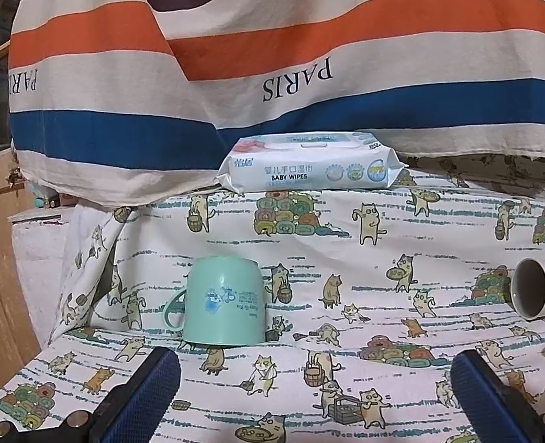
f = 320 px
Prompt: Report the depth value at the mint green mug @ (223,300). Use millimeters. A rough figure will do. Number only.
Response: 309

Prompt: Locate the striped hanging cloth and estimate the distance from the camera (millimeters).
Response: (315,39), 413 mm

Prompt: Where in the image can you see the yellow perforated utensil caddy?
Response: no yellow perforated utensil caddy in view

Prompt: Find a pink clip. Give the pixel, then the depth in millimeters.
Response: not found

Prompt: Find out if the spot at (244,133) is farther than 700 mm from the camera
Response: no

